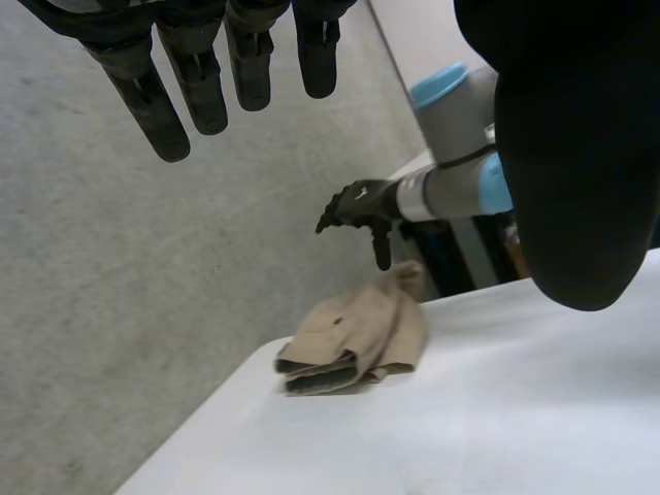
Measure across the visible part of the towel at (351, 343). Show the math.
True size: about 23.1 cm
Endpoints: (285, 375), (421, 310)
Size in the image = sqrt((421 - 285)^2 + (375 - 310)^2) = 151 px
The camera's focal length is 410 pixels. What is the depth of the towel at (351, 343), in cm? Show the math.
Distance = focal length * true size / size in the image = 410 * 23.1 / 151 = 62.7 cm
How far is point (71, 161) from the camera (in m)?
0.708
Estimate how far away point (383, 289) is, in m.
0.681
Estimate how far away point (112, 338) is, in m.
0.679
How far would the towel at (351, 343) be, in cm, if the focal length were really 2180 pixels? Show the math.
Distance = focal length * true size / size in the image = 2180 * 23.1 / 151 = 333.5 cm
